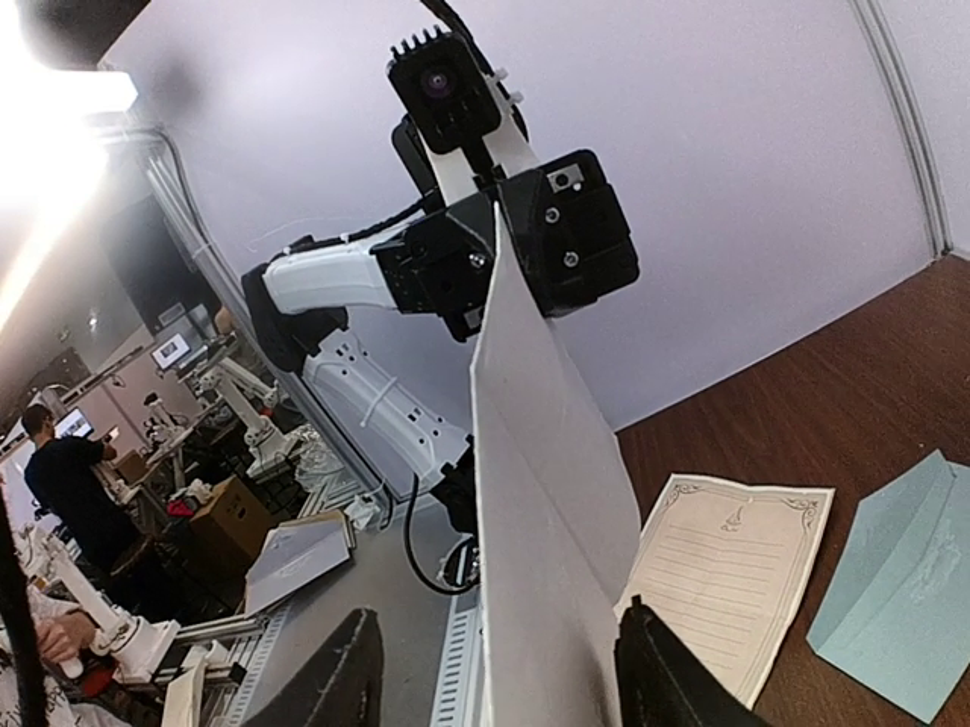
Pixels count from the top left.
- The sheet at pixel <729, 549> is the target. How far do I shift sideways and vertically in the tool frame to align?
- right: 0.218 m, down: 0.243 m
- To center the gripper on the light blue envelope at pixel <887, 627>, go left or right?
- right
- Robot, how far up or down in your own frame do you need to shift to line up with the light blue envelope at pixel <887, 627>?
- down: 0.201 m
